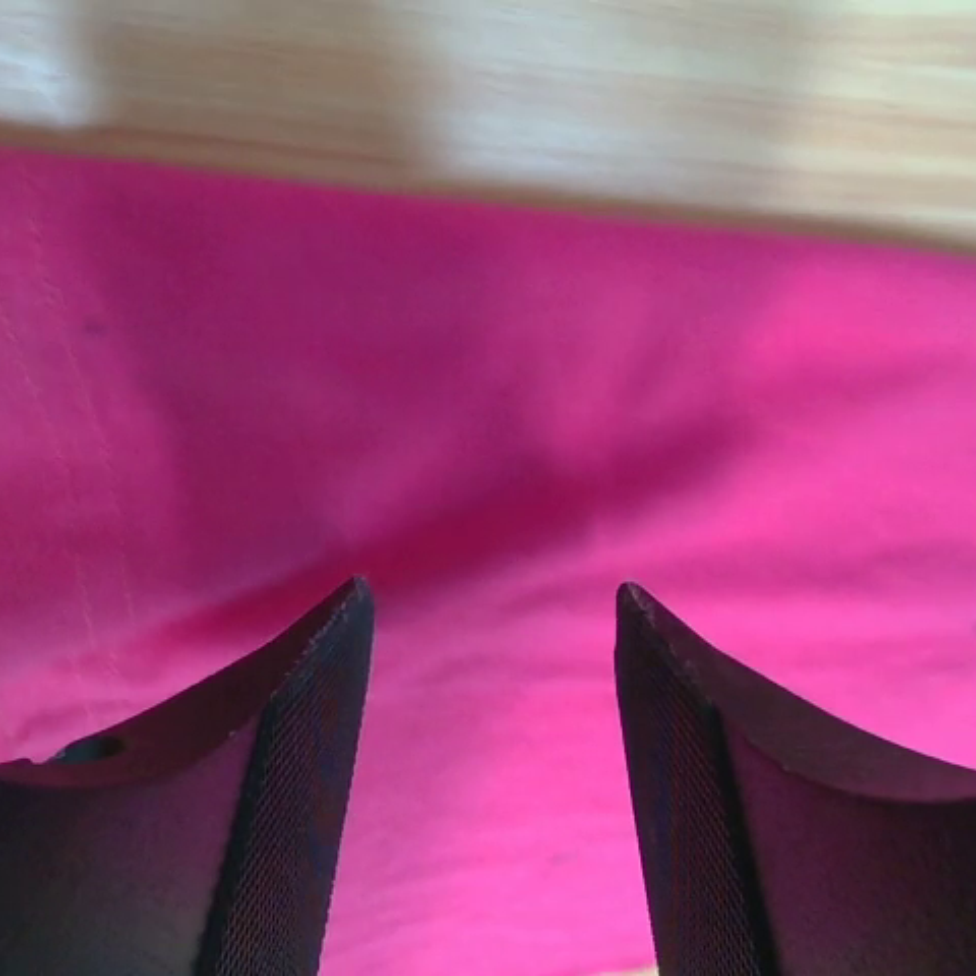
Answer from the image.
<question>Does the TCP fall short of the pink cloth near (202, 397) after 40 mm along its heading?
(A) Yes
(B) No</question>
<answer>(B) No</answer>
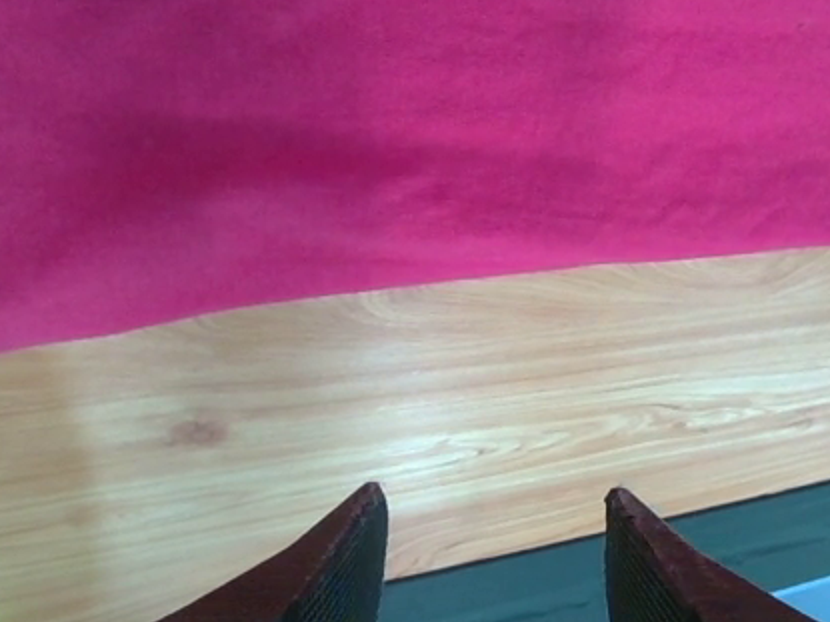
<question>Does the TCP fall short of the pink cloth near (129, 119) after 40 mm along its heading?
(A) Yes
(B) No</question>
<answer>(A) Yes</answer>
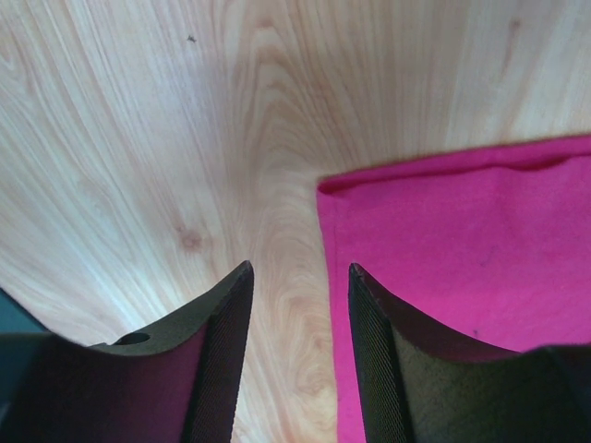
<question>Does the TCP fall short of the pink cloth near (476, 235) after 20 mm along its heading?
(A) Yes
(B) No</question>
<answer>(A) Yes</answer>
